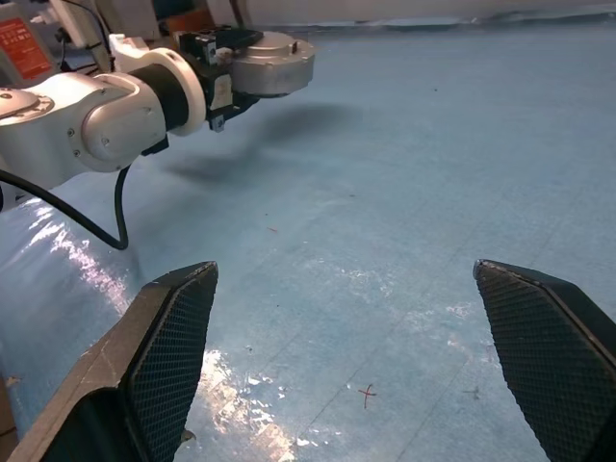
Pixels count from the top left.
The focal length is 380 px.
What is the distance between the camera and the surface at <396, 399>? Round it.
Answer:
16 centimeters
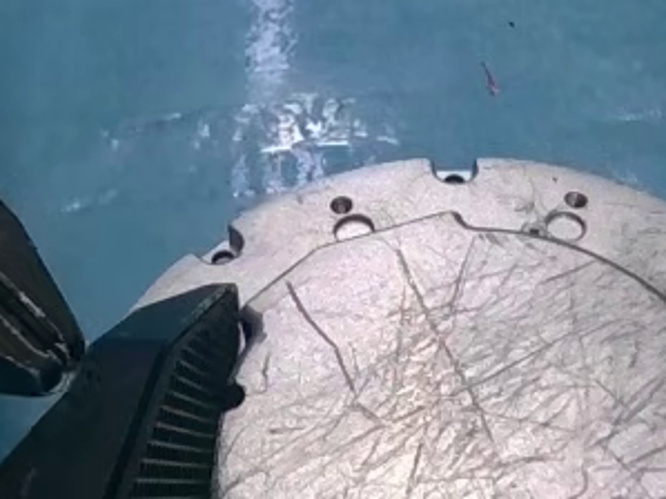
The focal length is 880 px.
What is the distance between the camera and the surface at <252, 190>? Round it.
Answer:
19 centimeters
